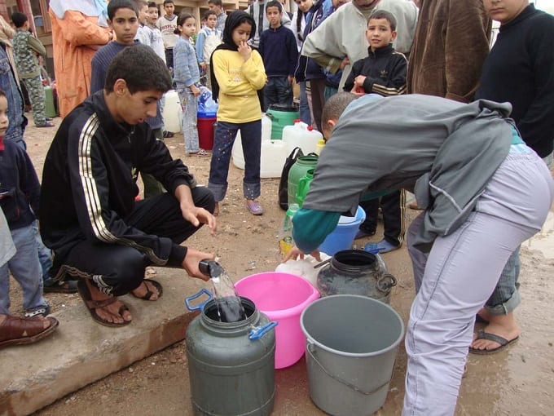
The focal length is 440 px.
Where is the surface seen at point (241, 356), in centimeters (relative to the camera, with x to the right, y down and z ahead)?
(-14, 58, 172)

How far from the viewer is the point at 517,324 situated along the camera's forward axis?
103 inches

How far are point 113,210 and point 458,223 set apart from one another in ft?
5.54

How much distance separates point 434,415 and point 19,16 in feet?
29.9

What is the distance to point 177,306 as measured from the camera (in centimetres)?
241

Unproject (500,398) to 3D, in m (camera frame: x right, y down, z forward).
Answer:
(1.06, 0.90, 2.08)

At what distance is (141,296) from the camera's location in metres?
2.43

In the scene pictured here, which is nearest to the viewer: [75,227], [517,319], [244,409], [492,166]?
[492,166]

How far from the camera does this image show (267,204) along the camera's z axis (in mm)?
4551

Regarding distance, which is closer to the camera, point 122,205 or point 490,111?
point 490,111

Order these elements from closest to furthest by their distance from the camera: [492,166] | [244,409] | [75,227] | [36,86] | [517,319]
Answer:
[492,166] < [244,409] < [75,227] < [517,319] < [36,86]

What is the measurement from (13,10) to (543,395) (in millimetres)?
16745

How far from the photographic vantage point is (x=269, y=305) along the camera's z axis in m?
2.45

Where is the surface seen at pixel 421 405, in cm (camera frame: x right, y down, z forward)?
(51, 70, 155)

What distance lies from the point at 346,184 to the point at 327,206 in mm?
112

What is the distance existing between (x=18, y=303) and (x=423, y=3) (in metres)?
3.49

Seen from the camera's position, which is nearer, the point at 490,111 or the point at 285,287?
the point at 490,111

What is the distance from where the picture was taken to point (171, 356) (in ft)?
7.71

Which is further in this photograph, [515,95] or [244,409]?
[515,95]

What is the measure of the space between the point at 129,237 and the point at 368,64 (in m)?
2.52

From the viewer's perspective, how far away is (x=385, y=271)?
2.34 metres

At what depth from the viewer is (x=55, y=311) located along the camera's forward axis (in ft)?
8.43

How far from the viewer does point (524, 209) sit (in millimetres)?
1484
